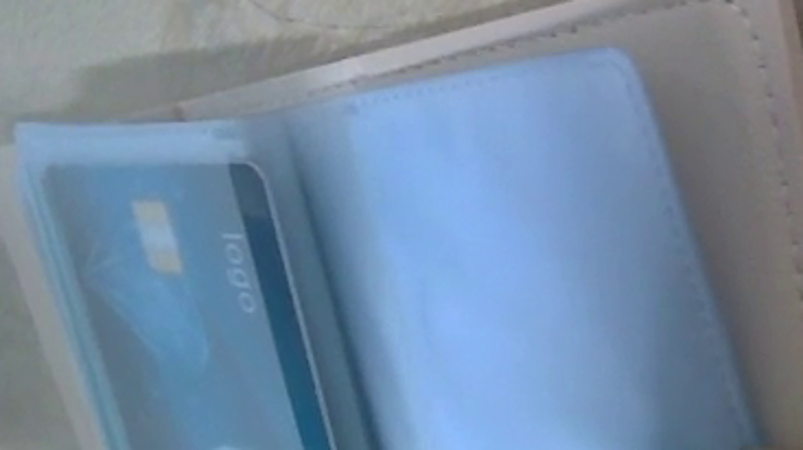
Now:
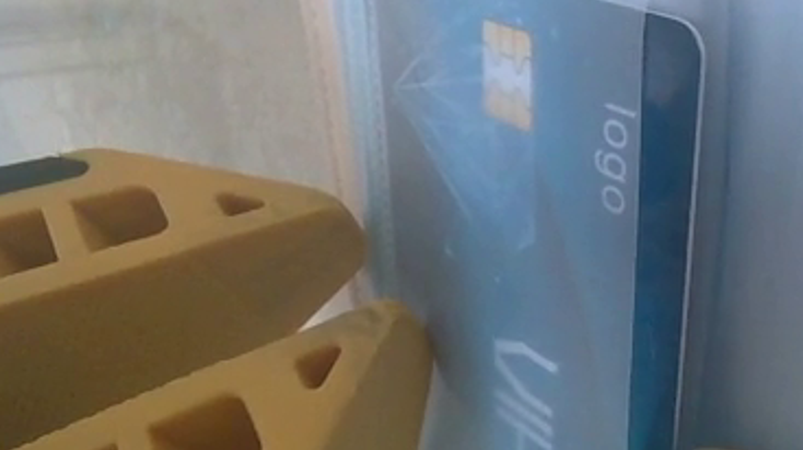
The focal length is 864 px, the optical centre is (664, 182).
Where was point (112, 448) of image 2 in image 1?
out of view
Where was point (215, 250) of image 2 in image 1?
out of view
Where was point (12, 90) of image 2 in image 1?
out of view
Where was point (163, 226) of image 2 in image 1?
out of view
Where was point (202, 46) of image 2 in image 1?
out of view
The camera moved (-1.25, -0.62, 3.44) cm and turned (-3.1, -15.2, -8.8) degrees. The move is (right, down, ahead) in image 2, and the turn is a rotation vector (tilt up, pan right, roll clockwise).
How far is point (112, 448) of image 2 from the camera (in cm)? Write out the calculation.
Match in image 1: out of view, so can't triangulate
Depth by eye ≈ 9.1 cm
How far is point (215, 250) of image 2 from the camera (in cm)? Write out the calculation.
Match in image 1: out of view, so can't triangulate
Depth by eye ≈ 11.7 cm
